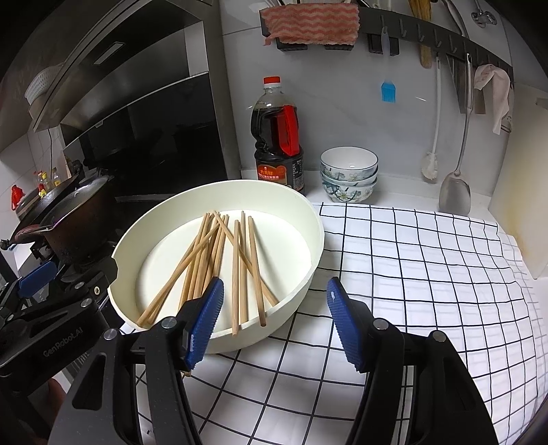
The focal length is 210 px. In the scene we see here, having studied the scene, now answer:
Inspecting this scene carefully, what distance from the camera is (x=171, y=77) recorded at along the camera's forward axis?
1.064 feet

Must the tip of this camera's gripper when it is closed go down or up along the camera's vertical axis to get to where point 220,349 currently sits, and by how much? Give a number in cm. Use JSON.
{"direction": "down", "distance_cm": 7.0}

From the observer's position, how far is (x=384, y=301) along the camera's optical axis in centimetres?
23.6

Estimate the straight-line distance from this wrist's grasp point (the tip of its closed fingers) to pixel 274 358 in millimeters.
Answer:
117

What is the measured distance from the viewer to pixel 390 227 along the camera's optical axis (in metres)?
0.33

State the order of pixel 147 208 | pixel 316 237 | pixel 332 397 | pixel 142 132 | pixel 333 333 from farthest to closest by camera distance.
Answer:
pixel 147 208, pixel 142 132, pixel 316 237, pixel 333 333, pixel 332 397

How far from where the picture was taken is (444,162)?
36.2cm

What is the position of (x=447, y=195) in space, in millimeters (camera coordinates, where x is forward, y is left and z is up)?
(327, -361, 80)

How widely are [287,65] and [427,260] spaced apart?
18.24 inches

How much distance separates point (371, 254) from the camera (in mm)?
302

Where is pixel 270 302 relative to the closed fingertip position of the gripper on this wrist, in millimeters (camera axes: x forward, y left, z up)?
(104, 7, -43)

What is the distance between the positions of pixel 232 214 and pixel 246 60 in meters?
0.35

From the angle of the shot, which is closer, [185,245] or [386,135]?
[185,245]

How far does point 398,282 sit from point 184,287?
0.29 metres

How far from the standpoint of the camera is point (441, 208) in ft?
1.15

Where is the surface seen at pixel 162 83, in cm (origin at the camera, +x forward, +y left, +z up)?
(33.4, 25.5, 33.9)

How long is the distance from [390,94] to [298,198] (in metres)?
0.27

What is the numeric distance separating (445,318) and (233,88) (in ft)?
1.94

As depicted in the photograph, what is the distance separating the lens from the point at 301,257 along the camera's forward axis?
284mm

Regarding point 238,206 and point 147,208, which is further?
point 147,208

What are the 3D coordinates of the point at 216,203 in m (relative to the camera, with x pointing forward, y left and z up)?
(0.376, 0.108, 0.056)

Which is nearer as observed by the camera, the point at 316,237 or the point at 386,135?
the point at 316,237

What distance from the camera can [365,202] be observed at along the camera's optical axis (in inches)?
16.62

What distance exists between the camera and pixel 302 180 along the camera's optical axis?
1.423ft

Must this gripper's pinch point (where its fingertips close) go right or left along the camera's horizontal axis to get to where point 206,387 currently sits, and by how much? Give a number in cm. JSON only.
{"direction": "left", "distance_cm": 7.3}

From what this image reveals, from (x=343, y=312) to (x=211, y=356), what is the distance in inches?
7.11

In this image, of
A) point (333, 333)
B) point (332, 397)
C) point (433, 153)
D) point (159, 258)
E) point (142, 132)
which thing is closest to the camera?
point (332, 397)
